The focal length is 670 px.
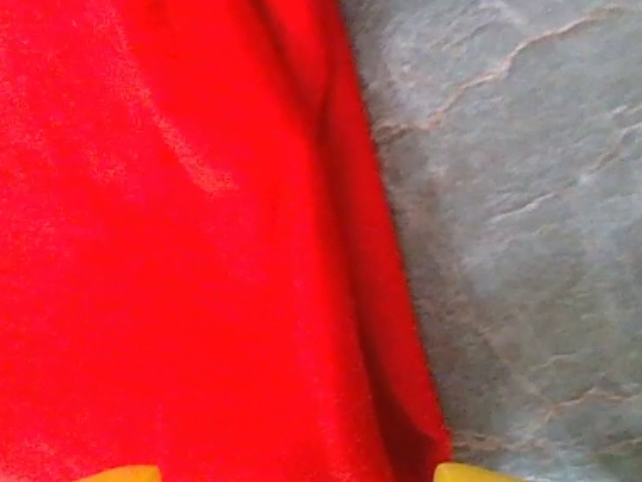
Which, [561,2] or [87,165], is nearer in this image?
[561,2]

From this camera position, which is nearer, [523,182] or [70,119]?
[523,182]

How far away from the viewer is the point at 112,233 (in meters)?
0.146

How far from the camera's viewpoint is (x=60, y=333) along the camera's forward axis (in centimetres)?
15.9

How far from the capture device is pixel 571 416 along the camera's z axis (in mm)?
100

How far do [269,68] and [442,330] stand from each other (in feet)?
0.171

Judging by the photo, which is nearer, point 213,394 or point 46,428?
point 213,394

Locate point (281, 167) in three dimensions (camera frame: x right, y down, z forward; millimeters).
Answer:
(-7, -12, 111)

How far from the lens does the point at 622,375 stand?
3.72 inches

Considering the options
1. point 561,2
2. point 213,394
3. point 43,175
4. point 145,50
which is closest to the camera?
point 561,2

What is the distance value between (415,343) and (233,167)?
0.142ft

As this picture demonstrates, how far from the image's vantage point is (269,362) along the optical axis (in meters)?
0.124

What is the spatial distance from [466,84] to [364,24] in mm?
22

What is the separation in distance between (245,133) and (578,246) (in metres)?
0.055

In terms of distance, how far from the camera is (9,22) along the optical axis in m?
0.152

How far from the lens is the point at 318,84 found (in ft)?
0.360

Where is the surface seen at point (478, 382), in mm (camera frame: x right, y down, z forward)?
(26, 23, 109)

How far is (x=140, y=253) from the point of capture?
0.142 metres

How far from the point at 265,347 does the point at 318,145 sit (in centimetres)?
3.9

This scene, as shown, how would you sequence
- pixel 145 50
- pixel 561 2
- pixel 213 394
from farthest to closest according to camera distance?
1. pixel 213 394
2. pixel 145 50
3. pixel 561 2

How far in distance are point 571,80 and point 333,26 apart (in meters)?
0.039

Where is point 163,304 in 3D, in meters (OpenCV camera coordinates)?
(-0.033, 0.014, 0.140)

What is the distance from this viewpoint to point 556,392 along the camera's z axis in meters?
0.101
